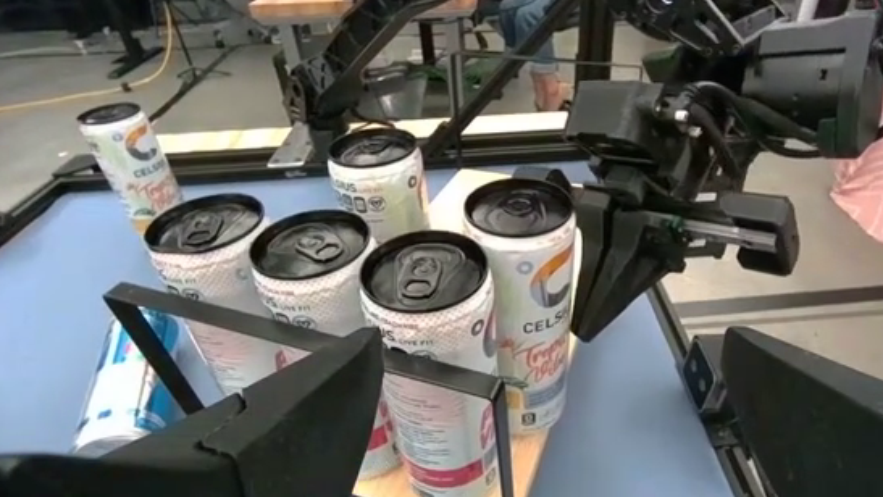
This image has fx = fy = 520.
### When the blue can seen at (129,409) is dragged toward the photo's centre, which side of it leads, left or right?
Right

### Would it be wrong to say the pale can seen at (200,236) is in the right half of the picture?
Yes

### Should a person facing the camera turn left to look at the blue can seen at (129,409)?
No

